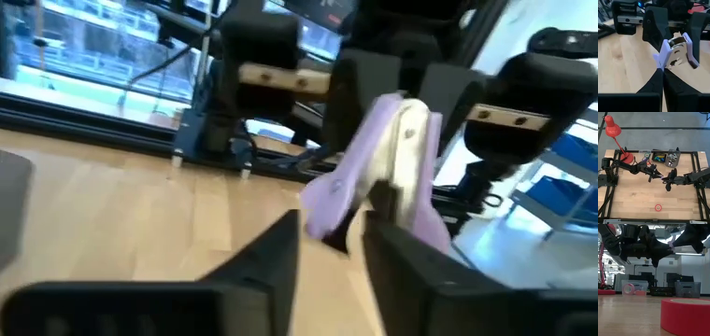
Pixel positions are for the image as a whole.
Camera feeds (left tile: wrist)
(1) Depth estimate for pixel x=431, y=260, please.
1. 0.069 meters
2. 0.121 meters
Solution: 1
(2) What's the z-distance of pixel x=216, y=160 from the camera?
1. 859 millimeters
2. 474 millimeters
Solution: 2
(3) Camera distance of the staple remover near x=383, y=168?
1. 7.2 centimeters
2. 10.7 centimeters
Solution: 2
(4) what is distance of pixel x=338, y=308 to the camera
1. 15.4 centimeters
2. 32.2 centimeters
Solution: 2
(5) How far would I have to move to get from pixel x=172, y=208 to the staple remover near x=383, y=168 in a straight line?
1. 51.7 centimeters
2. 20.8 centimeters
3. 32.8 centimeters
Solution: 3
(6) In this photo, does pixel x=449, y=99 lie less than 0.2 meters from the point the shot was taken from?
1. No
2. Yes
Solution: 2
